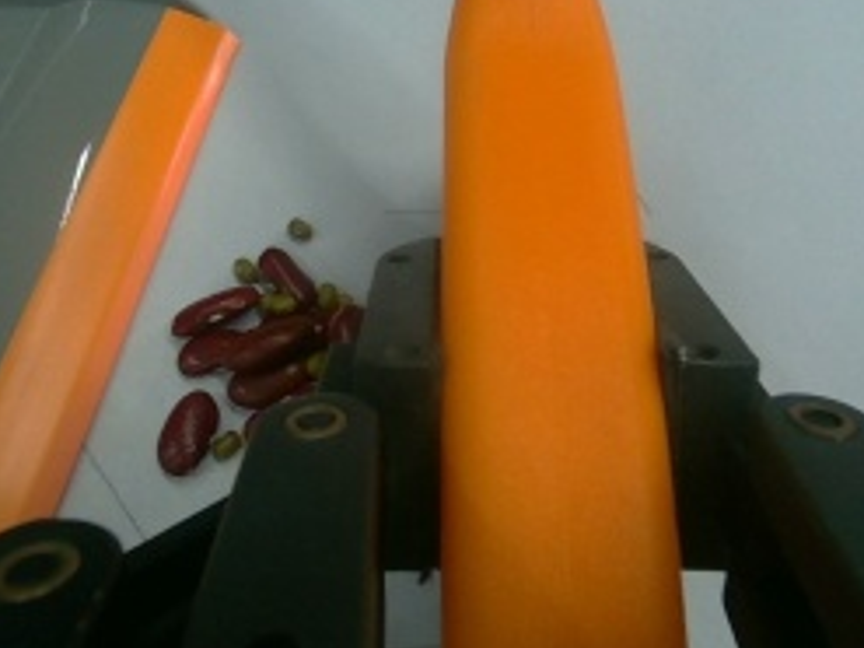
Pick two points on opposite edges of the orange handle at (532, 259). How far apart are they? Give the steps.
Physical size ≈ 2.3 cm
Edge pixels: (442, 262), (642, 256)
Size in the image = sqrt((642 - 442)^2 + (262 - 256)^2) = 200 px
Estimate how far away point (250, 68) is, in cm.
17.3
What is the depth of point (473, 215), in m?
0.09
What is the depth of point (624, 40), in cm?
19.0
